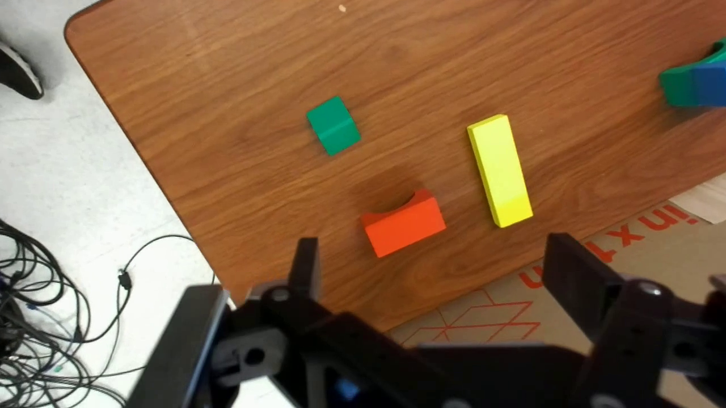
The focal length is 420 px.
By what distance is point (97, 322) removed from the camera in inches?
44.74

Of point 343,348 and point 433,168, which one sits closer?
point 343,348

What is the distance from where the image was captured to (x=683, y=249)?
33.8 centimetres

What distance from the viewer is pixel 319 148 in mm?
337

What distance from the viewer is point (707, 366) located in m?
0.112

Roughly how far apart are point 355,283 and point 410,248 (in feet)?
0.194

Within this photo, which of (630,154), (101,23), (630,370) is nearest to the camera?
(630,370)

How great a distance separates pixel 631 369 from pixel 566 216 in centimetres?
32.8

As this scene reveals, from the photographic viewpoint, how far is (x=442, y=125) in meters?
0.343

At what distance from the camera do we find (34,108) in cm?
97.7

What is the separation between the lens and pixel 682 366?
0.114m

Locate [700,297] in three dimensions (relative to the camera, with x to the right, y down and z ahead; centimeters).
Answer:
(24.0, 6.6, 29.7)

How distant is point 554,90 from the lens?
13.56 inches

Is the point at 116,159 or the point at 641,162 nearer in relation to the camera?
the point at 641,162

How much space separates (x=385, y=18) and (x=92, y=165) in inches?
38.70

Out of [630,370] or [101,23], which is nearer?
[630,370]

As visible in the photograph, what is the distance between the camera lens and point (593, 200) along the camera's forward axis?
375 mm

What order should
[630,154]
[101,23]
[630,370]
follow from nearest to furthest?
[630,370], [101,23], [630,154]

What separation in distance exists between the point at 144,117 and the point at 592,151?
1.205ft

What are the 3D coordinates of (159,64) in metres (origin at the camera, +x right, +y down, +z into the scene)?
(-0.147, -0.102, 0.302)

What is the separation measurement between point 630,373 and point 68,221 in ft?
4.131

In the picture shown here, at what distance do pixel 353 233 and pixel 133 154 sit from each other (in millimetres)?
879

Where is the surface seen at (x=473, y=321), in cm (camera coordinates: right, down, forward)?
(10.0, 10.6, 37.7)
